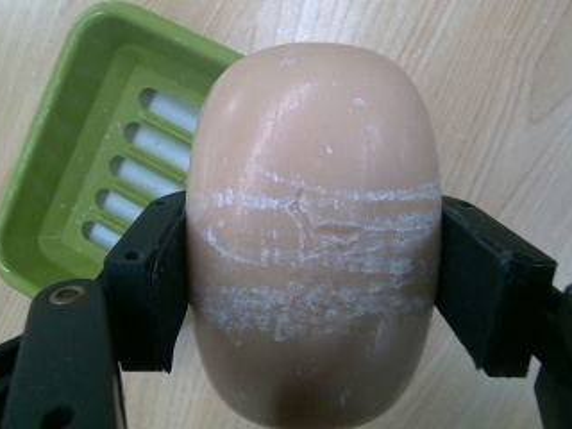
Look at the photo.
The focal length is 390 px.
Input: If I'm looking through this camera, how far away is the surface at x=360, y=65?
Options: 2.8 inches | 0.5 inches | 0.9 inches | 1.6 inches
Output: 2.8 inches
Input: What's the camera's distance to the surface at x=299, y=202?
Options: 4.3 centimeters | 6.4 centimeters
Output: 6.4 centimeters
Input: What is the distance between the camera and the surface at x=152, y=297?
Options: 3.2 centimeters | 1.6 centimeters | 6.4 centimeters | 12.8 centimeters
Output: 6.4 centimeters
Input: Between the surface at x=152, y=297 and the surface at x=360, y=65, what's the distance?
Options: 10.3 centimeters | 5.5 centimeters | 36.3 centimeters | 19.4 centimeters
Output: 5.5 centimeters
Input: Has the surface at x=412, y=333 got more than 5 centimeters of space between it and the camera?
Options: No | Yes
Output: Yes
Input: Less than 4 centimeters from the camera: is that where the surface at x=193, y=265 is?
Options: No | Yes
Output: No
